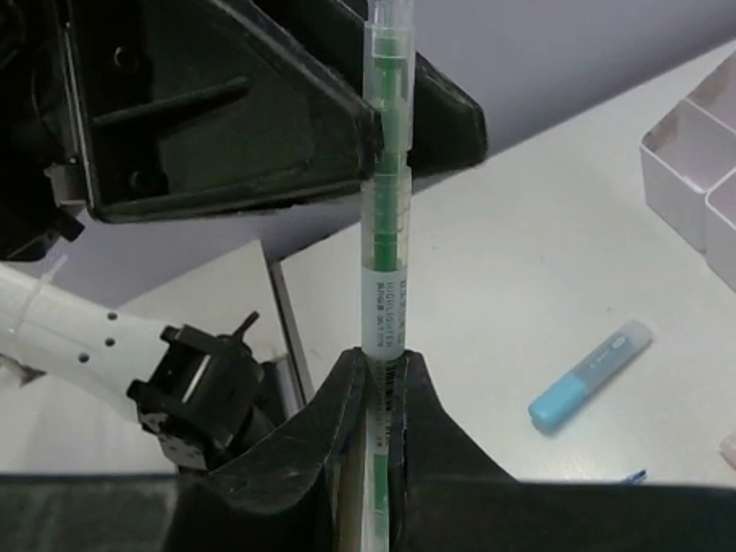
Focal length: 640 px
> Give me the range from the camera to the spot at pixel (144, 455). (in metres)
~0.607 metres
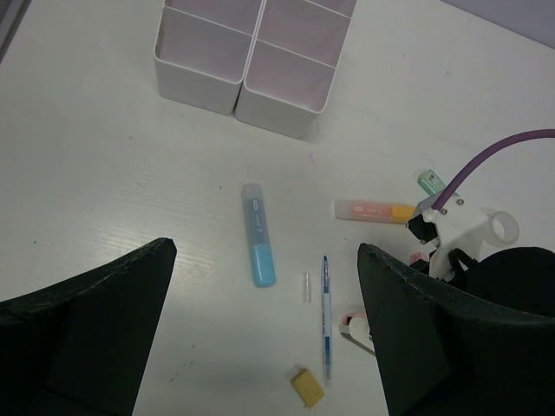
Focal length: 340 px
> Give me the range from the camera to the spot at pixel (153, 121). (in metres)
~0.396 metres
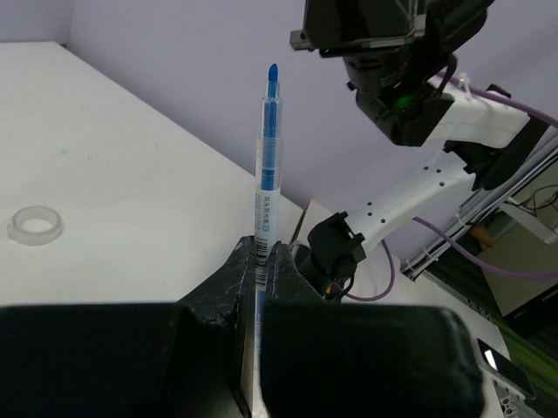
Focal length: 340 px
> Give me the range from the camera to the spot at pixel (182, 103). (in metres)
~0.810 metres
